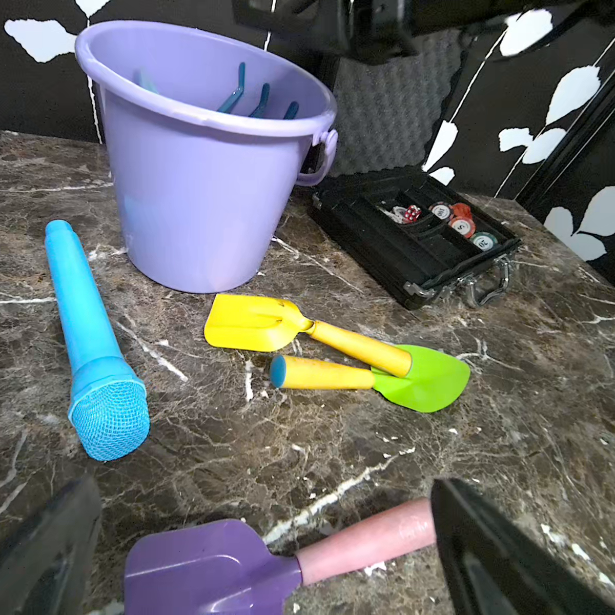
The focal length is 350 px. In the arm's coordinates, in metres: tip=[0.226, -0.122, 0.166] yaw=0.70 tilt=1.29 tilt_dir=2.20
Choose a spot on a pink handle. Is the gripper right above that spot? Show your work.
Pink handle: at (389, 534)
Spot straight below the gripper: (200, 592)
Offset right in the picture ≈ 0.115 m
Offset up in the picture ≈ 0.028 m
Picture right, in the arm's axes = (cos(yaw), sin(yaw)) = (cos(0.70), sin(0.70)) = (0.765, 0.644)
Picture up, in the arm's axes = (-sin(yaw), cos(yaw)) = (-0.644, 0.765)
Move = offset right × picture right + offset up × picture up = 0.115 × (0.765, 0.644) + 0.028 × (-0.644, 0.765) = (0.070, 0.095) m
New position = tip + move = (0.226, -0.122) + (0.070, 0.095) = (0.296, -0.027) m
Length of the move = √(0.070² + 0.095²) = 0.118 m
Lined up (within 0.02 m)? 0.118 ≥ 0.02, so no
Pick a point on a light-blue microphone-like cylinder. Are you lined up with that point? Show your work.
Light-blue microphone-like cylinder: at (109, 411)
Spot straight below the gripper: (200, 592)
Offset right in the picture ≈ -0.071 m
Offset up in the picture ≈ 0.076 m
Picture right, in the arm's axes = (cos(yaw), sin(yaw)) = (cos(0.70), sin(0.70)) = (0.765, 0.644)
Picture up, in the arm's axes = (-sin(yaw), cos(yaw)) = (-0.644, 0.765)
Move = offset right × picture right + offset up × picture up = -0.071 × (0.765, 0.644) + 0.076 × (-0.644, 0.765) = (-0.103, 0.012) m
New position = tip + move = (0.226, -0.122) + (-0.103, 0.012) = (0.123, -0.110) m
Length of the move = √((-0.103)² + 0.012²) = 0.104 m
Lined up (within 0.02 m)? 0.104 ≥ 0.02, so no
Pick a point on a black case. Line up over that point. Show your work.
Black case: at (420, 259)
Spot straight below the gripper: (200, 592)
Offset right in the picture ≈ 0.251 m
Offset up in the picture ≈ 0.337 m
Picture right, in the arm's axes = (cos(yaw), sin(yaw)) = (cos(0.70), sin(0.70)) = (0.765, 0.644)
Picture up, in the arm's axes = (-sin(yaw), cos(yaw)) = (-0.644, 0.765)
Move = offset right × picture right + offset up × picture up = 0.251 × (0.765, 0.644) + 0.337 × (-0.644, 0.765) = (-0.025, 0.419) m
New position = tip + move = (0.226, -0.122) + (-0.025, 0.419) = (0.201, 0.297) m
Length of the move = √((-0.025)² + 0.419²) = 0.420 m
Already lined up (within 0.02 m)? 0.420 ≥ 0.02, so no
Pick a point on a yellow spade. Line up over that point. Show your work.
Yellow spade: at (249, 323)
Spot straight below the gripper: (200, 592)
Offset right in the picture ≈ 0.019 m
Offset up in the picture ≈ 0.181 m
Picture right, in the arm's axes = (cos(yaw), sin(yaw)) = (cos(0.70), sin(0.70)) = (0.765, 0.644)
Picture up, in the arm's axes = (-sin(yaw), cos(yaw)) = (-0.644, 0.765)
Move = offset right × picture right + offset up × picture up = 0.019 × (0.765, 0.644) + 0.181 × (-0.644, 0.765) = (-0.102, 0.151) m
New position = tip + move = (0.226, -0.122) + (-0.102, 0.151) = (0.124, 0.029) m
Length of the move = √((-0.102)² + 0.151²) = 0.182 m
Already lined up (within 0.02 m)? 0.182 ≥ 0.02, so no
